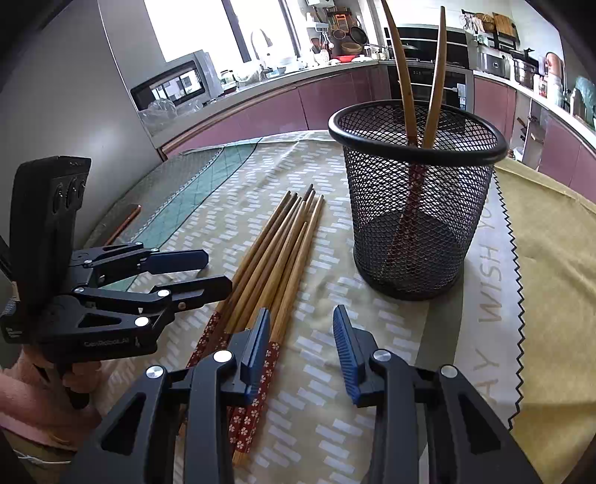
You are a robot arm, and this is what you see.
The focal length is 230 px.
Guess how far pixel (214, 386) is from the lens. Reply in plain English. Its depth is about 6.2 cm.
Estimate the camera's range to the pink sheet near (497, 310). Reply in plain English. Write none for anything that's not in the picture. none
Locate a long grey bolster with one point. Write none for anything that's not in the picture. none
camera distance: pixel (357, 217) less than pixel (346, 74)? yes
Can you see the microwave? yes
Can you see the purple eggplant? no
